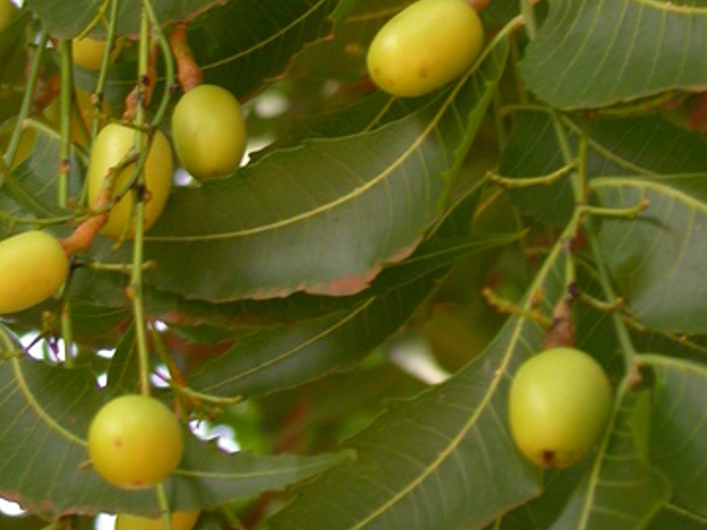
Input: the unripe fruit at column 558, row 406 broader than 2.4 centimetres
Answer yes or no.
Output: no
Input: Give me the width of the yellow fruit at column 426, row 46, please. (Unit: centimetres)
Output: 1.2
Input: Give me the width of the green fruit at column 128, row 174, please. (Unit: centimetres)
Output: 1.2
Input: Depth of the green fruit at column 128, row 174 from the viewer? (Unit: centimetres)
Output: 35.8
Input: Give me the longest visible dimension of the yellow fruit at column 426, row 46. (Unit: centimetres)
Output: 1.8
